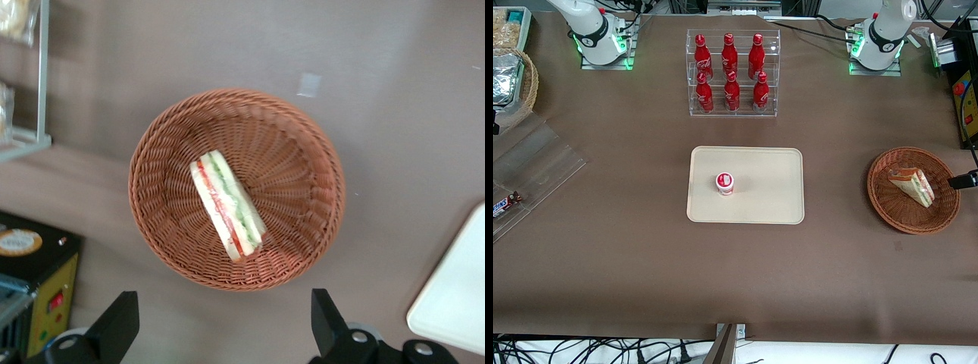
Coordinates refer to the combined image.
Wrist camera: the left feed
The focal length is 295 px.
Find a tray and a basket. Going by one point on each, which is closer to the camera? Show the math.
Tray: at (455, 297), depth ≈ 49.1 cm
Basket: at (155, 144), depth ≈ 39.1 cm
Depths: 39.1 < 49.1
Answer: basket
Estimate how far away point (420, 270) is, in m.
0.48
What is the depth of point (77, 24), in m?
0.39
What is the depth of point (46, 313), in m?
0.45
